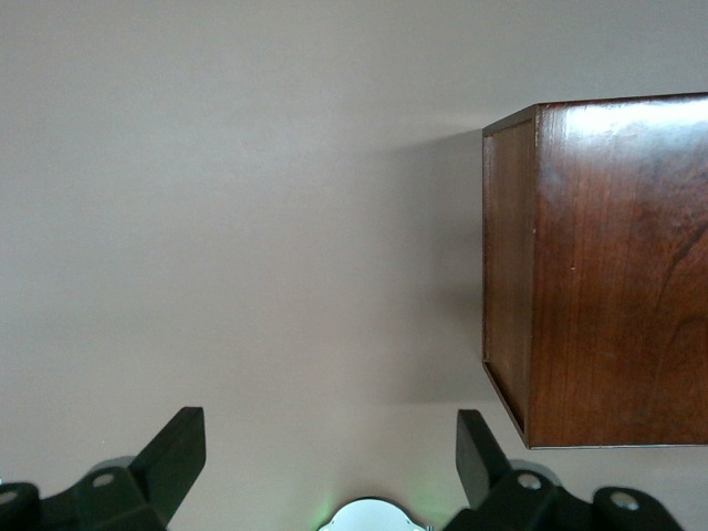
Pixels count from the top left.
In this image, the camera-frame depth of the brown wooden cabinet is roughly sixteen inches.
